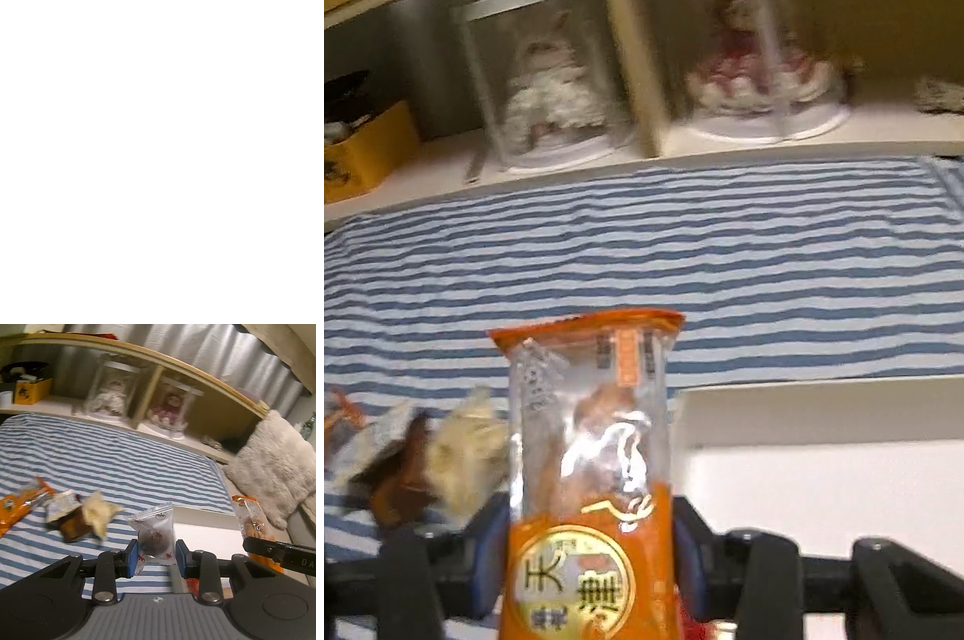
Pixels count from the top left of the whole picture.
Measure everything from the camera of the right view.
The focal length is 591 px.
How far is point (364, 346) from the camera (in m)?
0.506
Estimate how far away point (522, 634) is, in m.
0.109
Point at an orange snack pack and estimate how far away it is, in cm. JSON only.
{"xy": [592, 485], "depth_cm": 12.0}
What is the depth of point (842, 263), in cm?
43.6
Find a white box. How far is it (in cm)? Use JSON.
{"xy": [910, 469], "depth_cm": 31.3}
